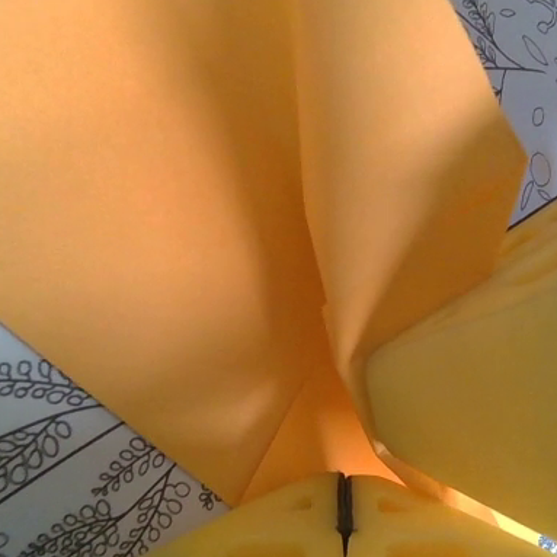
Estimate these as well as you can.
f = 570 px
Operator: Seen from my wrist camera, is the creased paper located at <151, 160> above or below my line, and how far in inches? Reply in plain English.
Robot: 2.1 inches up.
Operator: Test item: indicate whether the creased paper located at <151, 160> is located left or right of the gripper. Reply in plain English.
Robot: The answer is left.
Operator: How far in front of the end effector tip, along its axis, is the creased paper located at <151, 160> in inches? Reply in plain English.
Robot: It's 0.5 inches.
